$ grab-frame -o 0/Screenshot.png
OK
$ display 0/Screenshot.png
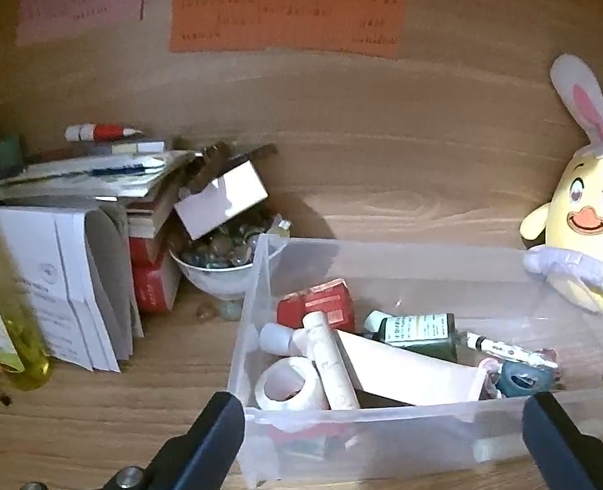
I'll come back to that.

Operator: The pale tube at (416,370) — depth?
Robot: Approx. 8.0 in
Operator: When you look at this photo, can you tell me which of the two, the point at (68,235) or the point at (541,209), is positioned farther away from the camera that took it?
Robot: The point at (541,209)
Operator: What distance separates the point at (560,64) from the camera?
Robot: Approx. 12.3 in
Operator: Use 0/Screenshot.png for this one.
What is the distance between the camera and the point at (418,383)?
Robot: Approx. 7.8 in
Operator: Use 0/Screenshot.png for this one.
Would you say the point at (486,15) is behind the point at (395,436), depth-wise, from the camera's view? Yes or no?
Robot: Yes
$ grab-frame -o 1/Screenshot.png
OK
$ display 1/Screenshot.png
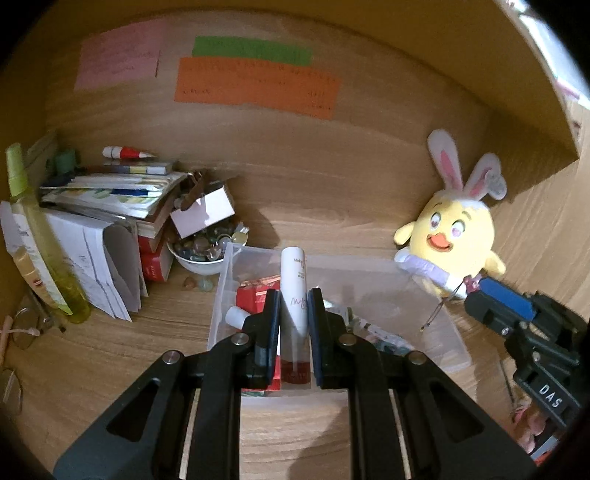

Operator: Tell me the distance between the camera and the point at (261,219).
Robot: Approx. 13.6 in
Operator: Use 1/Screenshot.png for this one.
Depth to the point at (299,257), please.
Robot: Approx. 5.3 in
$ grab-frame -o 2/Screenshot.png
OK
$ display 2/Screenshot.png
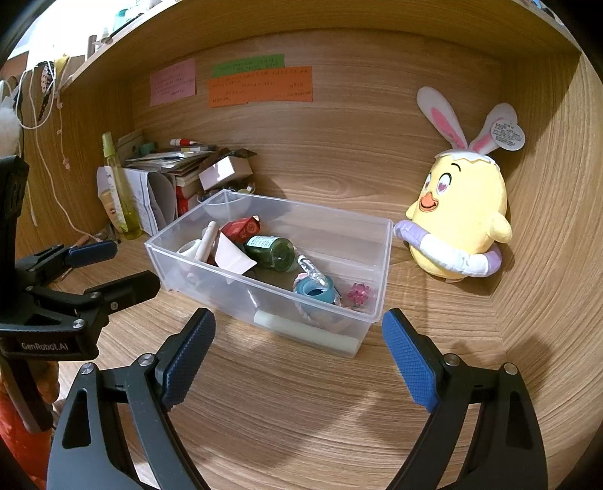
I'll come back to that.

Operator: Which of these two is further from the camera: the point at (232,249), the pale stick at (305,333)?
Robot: The point at (232,249)
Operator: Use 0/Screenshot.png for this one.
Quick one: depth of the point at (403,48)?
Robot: Approx. 12.8 in
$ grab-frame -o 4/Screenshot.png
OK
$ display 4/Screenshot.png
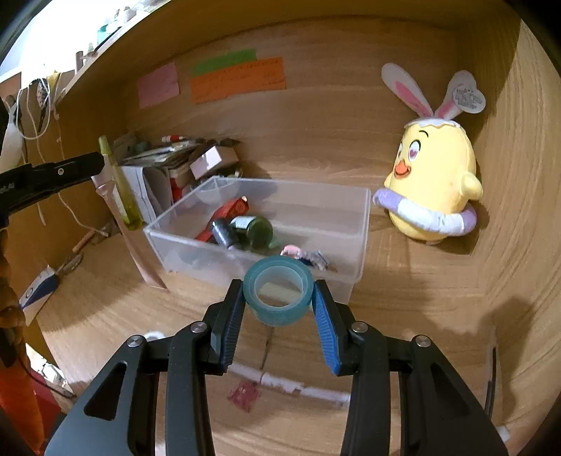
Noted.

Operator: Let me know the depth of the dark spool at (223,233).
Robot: Approx. 10.3 in
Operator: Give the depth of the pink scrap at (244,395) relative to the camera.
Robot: Approx. 5.8 in
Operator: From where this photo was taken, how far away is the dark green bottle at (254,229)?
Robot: Approx. 10.6 in
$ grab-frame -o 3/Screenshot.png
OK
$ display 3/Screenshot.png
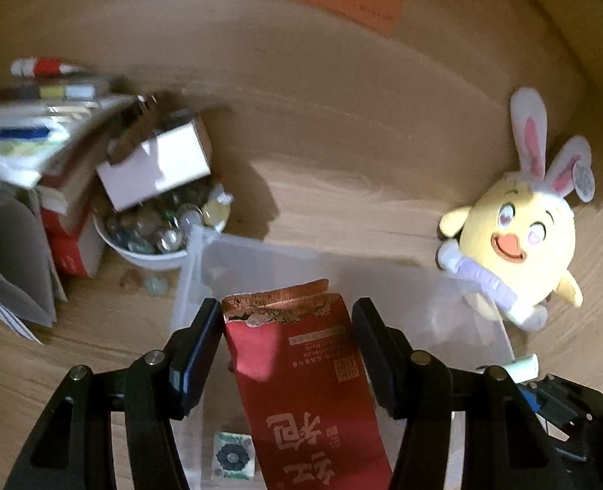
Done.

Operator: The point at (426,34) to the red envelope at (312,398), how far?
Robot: Approx. 10.4 in
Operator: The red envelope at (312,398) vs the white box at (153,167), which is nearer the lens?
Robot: The red envelope
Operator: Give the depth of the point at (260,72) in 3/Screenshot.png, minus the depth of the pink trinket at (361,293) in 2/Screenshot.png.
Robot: -3.4 in
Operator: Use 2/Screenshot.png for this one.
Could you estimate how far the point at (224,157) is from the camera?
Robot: Approx. 14.3 in
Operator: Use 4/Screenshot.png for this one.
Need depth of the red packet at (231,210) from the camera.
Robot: Approx. 12.7 in
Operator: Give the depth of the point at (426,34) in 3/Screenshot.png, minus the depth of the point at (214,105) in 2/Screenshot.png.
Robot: -8.1 in
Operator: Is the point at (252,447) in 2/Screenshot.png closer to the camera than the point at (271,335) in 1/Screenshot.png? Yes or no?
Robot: No
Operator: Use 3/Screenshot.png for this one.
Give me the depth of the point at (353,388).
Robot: Approx. 3.9 in
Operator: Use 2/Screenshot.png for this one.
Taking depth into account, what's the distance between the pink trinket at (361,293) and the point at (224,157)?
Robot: Approx. 12.1 in
